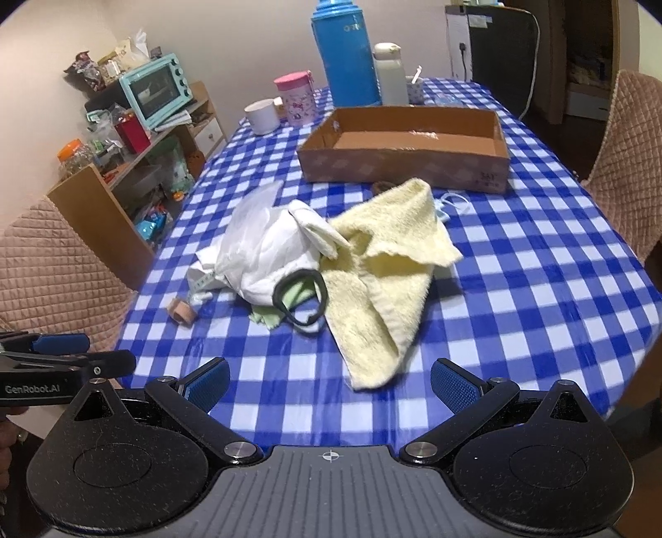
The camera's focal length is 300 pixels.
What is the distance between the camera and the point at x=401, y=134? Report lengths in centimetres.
roughly 58.5 cm
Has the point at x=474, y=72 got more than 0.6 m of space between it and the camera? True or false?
true
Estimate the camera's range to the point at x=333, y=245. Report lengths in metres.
roughly 0.347 m
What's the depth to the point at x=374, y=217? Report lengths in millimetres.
roughly 341 mm
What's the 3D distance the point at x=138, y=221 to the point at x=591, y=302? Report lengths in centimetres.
roughly 137.7 cm
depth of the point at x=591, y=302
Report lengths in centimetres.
roughly 26.7 cm
